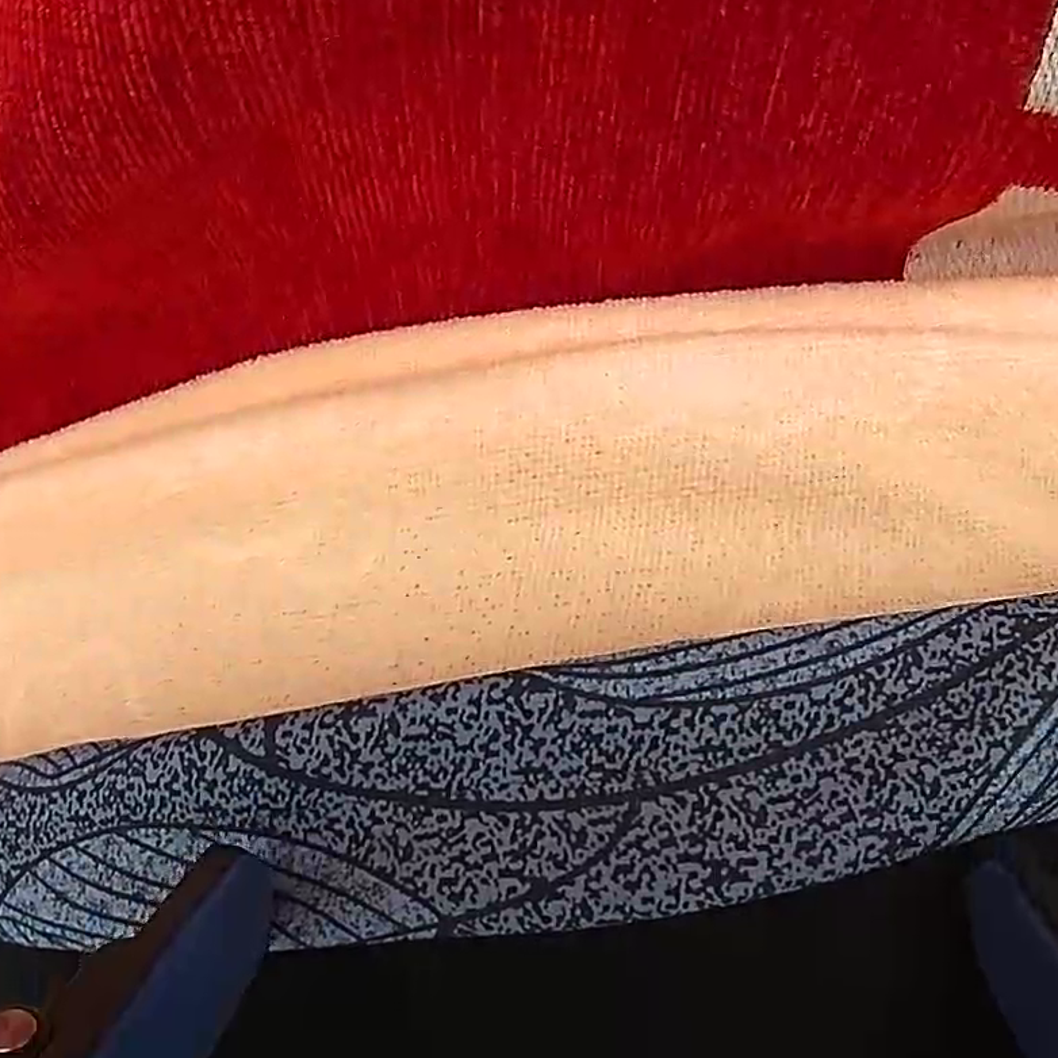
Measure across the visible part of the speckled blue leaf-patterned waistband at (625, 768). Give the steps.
Real size ≈ 4.1 cm
Opposite edges: (609, 660), (648, 920)
Size in the image = √((648 − 609)² + (920 − 660)²) = 263 px
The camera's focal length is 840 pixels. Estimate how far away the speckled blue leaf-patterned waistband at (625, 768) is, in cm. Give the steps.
Distance = focal length × real size / size in the image = 840 × 4.1 / 263 = 13.1 cm
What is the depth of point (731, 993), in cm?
12.0
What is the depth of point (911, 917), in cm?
12.1
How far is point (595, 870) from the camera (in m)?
0.124
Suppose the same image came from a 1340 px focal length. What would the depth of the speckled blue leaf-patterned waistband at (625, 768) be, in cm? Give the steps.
Distance = focal length × real size / size in the image = 1340 × 4.1 / 263 = 20.9 cm
